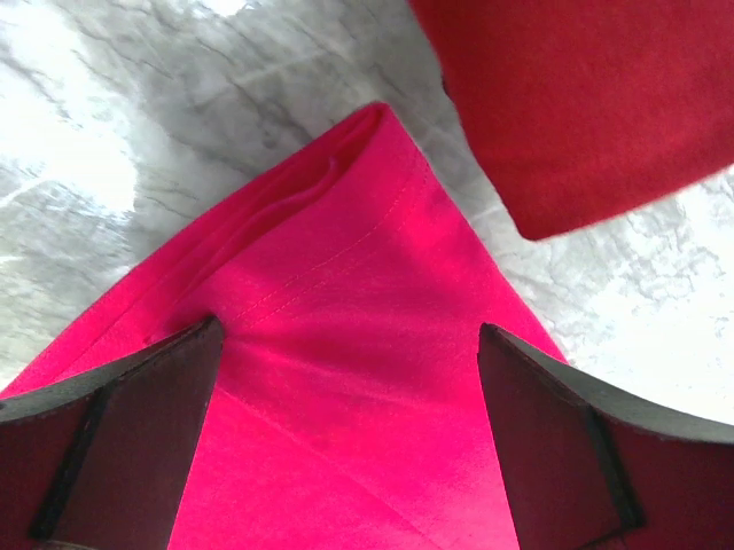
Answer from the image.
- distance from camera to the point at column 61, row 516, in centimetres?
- Roughly 7.4 centimetres
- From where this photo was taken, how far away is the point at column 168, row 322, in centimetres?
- Roughly 14.5 centimetres
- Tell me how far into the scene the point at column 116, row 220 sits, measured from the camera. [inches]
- Roughly 5.2 inches
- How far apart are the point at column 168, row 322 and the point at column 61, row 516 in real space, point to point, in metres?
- Roughly 0.077 metres
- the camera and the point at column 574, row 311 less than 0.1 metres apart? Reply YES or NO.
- NO
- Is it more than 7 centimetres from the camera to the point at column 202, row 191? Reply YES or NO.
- YES
